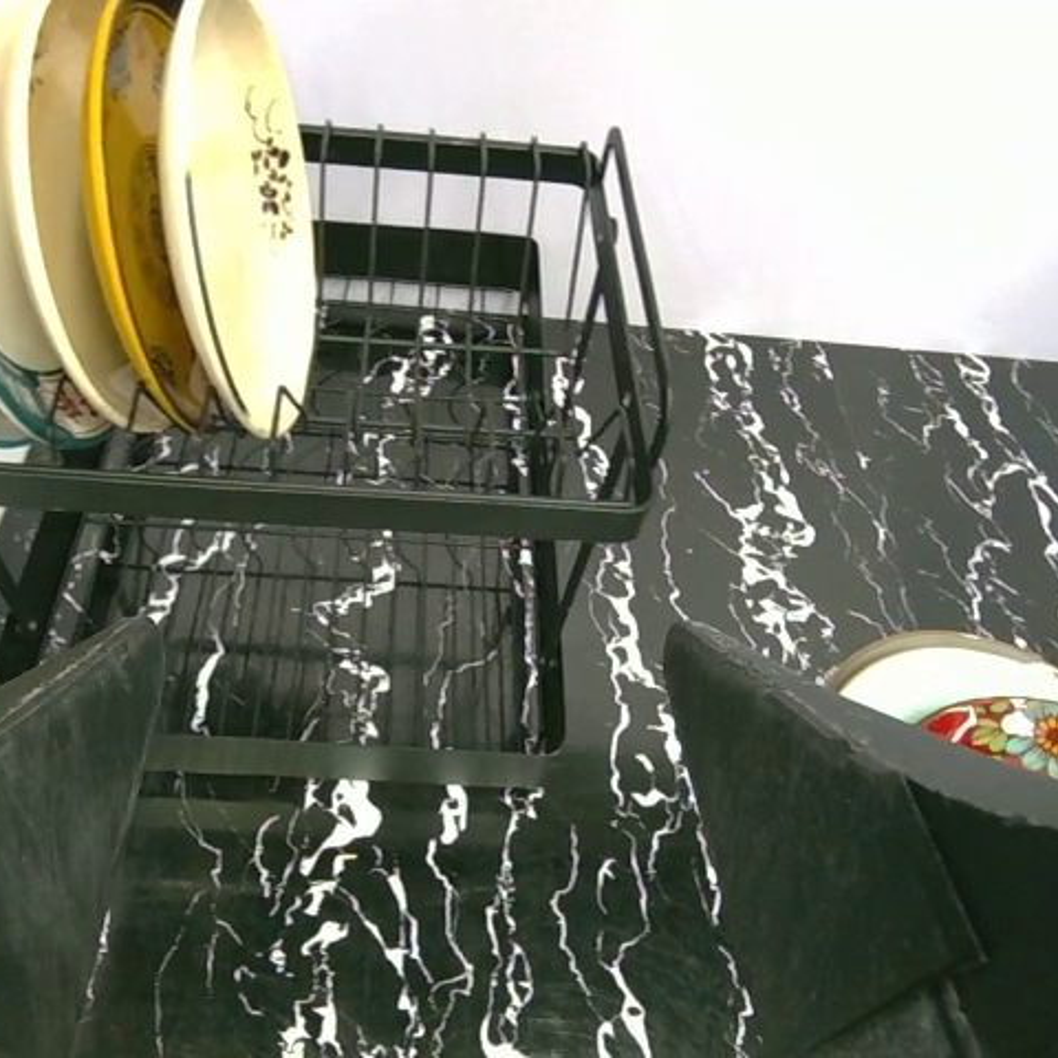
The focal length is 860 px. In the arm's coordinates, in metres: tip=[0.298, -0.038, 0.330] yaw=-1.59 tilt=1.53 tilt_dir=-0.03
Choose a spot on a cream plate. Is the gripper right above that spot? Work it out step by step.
Cream plate: at (234, 181)
Where the gripper would land: (366, 993)
Gap right in the image ≈ -0.071 m
Gap up in the image ≈ 0.235 m
Image right, in the arm's axes = (cos(yaw), sin(yaw)) = (cos(-1.59), sin(-1.59)) = (-0.019, -1.000)
Image up, in the arm's axes = (-sin(yaw), cos(yaw)) = (1.000, -0.019)
Move = gap right × image right + gap up × image up = -0.071 × (-0.019, -1.000) + 0.235 × (1.000, -0.019) = (0.236, 0.067) m
New position = tip + move = (0.298, -0.038) + (0.236, 0.067) = (0.534, 0.029) m
Distance to move = √(0.236² + 0.067²) = 0.245 m
Lined up (within 0.02 m)? 0.245 ≥ 0.02, so no
